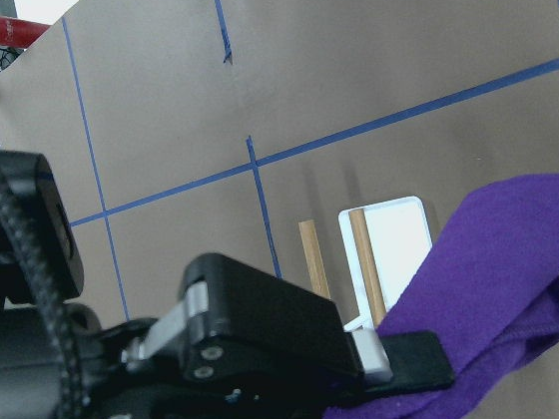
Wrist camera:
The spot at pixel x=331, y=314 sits 15.0 centimeters from the camera.
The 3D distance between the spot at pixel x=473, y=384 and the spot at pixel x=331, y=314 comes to 7.0 centimeters.
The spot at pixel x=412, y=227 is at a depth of 52.4 centimeters.
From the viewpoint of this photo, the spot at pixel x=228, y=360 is 12.2 centimeters away.
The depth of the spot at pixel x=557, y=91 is 42.1 centimeters.
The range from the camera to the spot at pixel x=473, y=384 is 17.5 centimeters.
